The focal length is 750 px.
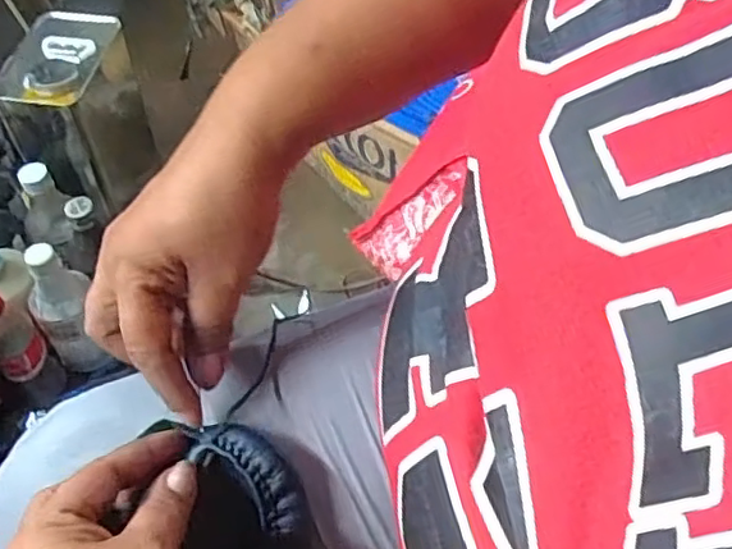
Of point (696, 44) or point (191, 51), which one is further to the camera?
point (191, 51)

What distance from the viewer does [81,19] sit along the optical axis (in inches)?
34.07

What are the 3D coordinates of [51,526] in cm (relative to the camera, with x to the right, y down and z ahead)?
(-11.8, 9.5, 27.0)

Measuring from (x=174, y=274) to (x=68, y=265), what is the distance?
0.542 m

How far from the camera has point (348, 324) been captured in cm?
38.3

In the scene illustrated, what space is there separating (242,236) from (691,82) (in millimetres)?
195

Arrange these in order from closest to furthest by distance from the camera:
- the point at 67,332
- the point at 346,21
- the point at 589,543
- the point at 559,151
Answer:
the point at 589,543, the point at 559,151, the point at 346,21, the point at 67,332

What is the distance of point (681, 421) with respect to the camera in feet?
0.499

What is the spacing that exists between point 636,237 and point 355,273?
74.7 cm

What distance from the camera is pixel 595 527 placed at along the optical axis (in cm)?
15.7

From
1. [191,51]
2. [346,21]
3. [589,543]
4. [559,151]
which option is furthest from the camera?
[191,51]

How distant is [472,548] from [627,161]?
120mm

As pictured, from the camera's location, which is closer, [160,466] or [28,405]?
[160,466]

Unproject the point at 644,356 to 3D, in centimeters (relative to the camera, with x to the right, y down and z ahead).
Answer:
(5.8, 1.7, 16.3)

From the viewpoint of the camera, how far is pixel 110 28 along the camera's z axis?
861mm

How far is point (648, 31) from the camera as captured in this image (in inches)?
6.81

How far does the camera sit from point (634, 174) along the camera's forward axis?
167mm

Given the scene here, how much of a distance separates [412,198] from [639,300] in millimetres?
469

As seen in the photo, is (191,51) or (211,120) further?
(191,51)

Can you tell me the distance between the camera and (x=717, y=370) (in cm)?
14.9

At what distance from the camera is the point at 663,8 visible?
17.2 cm

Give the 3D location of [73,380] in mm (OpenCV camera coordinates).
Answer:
(-327, 119, 811)
